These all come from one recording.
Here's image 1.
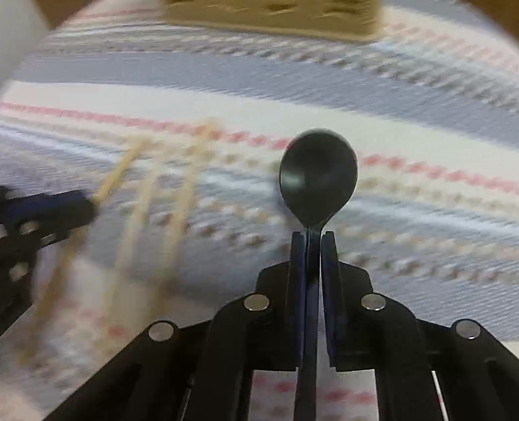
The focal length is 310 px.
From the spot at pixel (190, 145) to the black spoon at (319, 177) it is 89 millimeters.
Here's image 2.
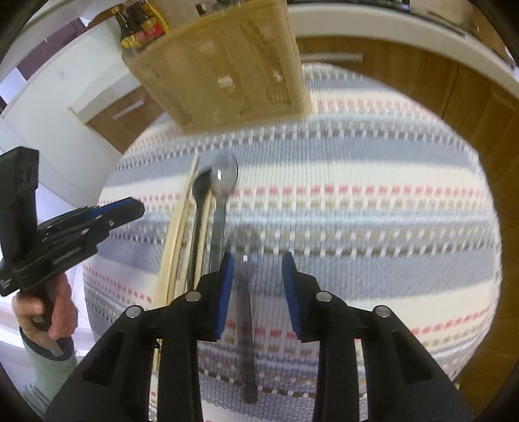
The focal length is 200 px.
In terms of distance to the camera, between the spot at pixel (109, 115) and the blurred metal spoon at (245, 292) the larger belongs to the spot at pixel (109, 115).
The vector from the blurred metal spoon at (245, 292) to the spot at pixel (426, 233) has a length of 168 millimeters.
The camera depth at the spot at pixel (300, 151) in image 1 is 132 millimeters.
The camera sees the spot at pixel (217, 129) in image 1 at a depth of 180 millimeters.
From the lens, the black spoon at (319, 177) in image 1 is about 126 millimeters away.
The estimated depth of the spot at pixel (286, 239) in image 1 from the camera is 154 millimeters.
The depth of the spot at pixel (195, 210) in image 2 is 209 millimeters.
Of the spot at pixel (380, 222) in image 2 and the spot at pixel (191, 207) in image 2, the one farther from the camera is the spot at pixel (191, 207) in image 2.
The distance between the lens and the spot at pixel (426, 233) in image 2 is 127 millimeters.
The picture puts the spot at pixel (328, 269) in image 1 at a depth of 96 millimeters.
